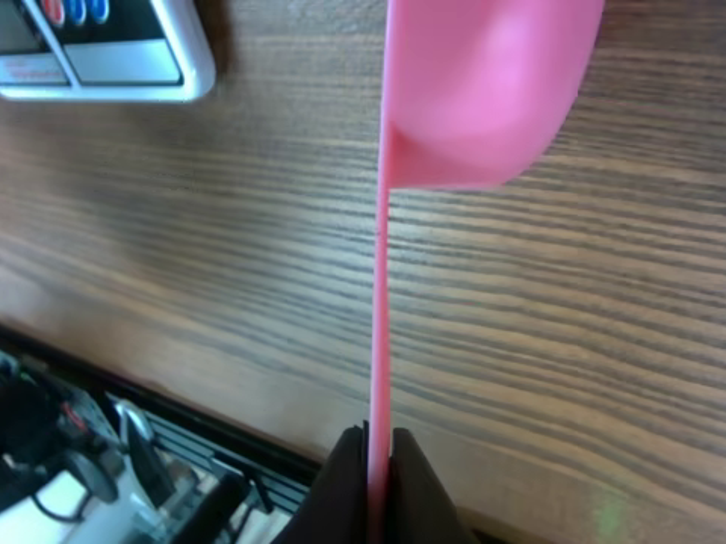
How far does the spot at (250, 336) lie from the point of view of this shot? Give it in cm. Roughly 28.8 centimeters
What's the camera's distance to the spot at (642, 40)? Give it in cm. Roughly 11.7 centimeters
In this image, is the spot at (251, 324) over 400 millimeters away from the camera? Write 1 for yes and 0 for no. 0
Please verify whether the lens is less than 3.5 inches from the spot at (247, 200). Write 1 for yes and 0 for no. 0
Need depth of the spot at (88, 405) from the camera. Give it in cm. Roughly 44.0 centimeters
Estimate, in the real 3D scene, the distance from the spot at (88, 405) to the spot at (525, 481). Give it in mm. Roughly 383 millimeters
